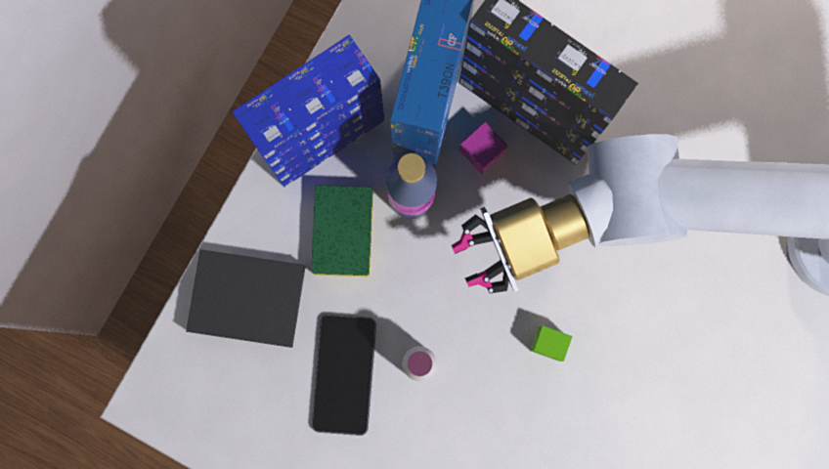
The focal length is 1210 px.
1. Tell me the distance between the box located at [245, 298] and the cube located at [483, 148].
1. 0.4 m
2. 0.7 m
1. 0.4 m
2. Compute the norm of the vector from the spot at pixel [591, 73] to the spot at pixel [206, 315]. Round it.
0.6 m
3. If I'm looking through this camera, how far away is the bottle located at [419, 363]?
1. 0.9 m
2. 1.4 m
2. 1.4 m
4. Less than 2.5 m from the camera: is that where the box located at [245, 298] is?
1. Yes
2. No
1. Yes
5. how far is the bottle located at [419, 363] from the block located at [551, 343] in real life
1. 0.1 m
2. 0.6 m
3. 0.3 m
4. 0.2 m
4. 0.2 m
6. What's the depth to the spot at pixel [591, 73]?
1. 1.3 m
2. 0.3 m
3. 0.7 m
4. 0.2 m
1. 1.3 m
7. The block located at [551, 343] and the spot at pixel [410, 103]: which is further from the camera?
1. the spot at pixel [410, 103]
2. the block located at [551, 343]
2. the block located at [551, 343]
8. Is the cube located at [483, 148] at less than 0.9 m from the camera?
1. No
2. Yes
1. No
